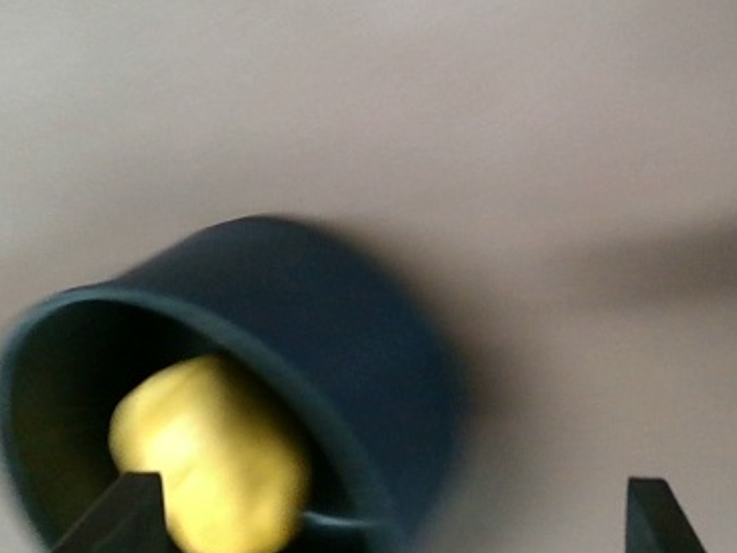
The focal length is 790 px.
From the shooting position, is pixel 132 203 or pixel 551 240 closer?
pixel 551 240

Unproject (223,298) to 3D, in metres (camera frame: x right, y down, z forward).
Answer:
(-0.047, 0.007, 0.269)

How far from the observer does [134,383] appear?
357 mm

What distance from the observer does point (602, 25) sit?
239 millimetres

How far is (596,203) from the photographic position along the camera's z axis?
264mm

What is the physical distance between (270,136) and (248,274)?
0.203 feet

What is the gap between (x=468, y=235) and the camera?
11.51 inches

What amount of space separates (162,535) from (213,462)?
141 mm

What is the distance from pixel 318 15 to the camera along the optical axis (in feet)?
0.931

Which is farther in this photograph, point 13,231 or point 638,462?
point 13,231

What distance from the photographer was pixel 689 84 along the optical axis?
0.768ft

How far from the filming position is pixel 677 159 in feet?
0.805

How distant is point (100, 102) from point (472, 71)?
174 mm

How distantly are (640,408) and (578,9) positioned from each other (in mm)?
147

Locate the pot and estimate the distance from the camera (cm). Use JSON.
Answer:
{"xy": [351, 308], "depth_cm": 28.9}

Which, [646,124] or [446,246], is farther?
[446,246]

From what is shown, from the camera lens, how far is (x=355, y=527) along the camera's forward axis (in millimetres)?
353

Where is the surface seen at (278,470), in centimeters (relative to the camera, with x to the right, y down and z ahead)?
(-3.3, 7.4, 31.2)
